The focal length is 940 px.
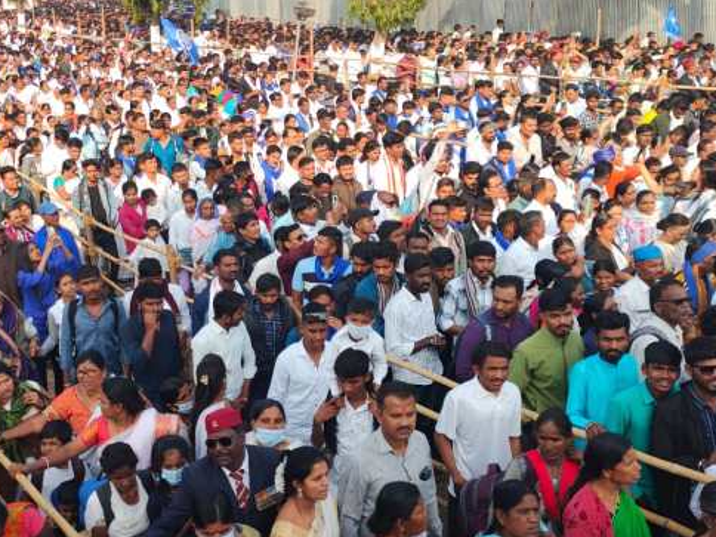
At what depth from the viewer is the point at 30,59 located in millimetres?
21054

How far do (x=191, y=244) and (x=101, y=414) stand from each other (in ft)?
12.2

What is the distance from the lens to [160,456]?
13.8ft

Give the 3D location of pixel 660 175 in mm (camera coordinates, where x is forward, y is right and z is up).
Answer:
(9054, 2777, 861)

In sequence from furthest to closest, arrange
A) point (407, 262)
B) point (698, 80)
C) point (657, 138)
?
point (698, 80) → point (657, 138) → point (407, 262)

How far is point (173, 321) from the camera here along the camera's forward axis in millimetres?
6033

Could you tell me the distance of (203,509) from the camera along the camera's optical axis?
3701mm

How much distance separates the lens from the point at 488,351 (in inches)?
179

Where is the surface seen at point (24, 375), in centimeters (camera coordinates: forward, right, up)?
(662, -240, -77)

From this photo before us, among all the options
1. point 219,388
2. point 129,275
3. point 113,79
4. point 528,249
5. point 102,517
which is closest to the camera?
point 102,517

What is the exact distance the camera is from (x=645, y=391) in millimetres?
4717

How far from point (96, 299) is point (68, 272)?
52 cm

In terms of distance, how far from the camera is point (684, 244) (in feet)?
24.9

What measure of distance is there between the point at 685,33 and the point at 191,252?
1904 cm

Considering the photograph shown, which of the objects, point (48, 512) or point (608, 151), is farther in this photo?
point (608, 151)

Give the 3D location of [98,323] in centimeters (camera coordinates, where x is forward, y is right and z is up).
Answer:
(610, -171, -36)

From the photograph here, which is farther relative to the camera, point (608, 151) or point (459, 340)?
point (608, 151)

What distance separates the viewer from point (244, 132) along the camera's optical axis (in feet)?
36.6

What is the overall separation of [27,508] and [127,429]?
0.63 m

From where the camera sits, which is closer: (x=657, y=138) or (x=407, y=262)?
(x=407, y=262)

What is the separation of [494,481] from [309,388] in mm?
1357

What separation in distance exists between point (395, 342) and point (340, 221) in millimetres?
2703

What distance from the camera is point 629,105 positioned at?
1246cm
